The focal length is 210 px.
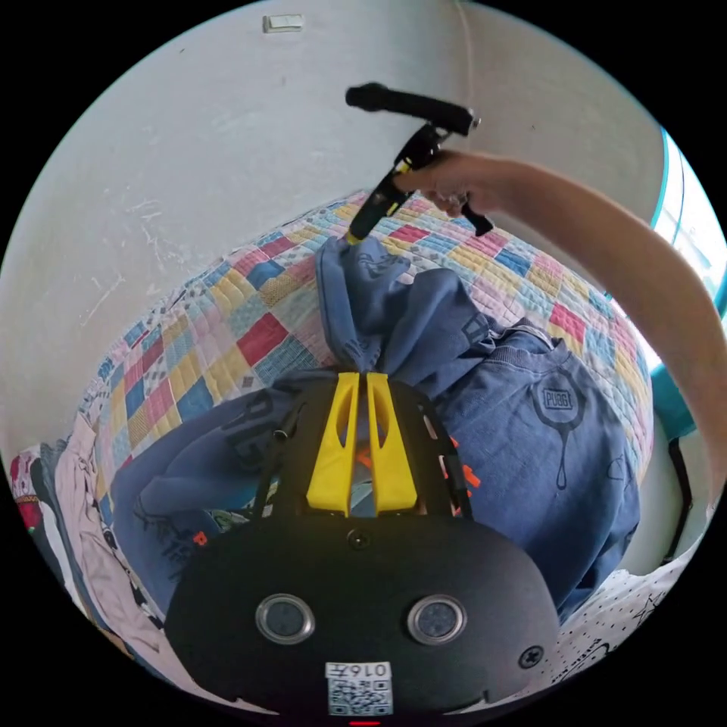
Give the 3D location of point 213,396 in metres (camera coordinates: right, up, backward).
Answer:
(-0.196, -0.033, -0.229)

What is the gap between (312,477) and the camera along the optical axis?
0.218ft

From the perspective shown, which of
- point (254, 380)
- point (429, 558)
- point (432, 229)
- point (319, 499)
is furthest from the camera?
point (432, 229)

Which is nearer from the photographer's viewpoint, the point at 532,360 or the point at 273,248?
the point at 532,360

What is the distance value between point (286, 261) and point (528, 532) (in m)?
0.496

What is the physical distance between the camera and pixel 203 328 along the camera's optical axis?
28.6cm

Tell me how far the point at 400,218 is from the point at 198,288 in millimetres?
448

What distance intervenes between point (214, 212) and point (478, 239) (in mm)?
538

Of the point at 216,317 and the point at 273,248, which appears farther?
the point at 273,248

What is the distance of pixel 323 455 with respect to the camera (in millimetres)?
74

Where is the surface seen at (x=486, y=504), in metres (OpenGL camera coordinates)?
(0.101, -0.113, -0.142)

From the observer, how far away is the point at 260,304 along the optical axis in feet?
0.959

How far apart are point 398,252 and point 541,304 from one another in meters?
0.245

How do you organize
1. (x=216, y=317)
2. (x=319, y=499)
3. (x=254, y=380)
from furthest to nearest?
(x=216, y=317)
(x=254, y=380)
(x=319, y=499)

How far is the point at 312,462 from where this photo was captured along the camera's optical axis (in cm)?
7.1

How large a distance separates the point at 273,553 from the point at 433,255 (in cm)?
38.3

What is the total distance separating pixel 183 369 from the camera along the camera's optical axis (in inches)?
9.94

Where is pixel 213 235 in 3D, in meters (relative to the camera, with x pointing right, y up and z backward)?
(-0.330, 0.291, -0.332)

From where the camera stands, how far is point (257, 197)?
342 mm

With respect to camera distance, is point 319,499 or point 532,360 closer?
point 319,499

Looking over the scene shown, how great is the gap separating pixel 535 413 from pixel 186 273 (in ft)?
2.110

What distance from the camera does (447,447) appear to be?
0.252 ft

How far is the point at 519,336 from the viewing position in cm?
19.9
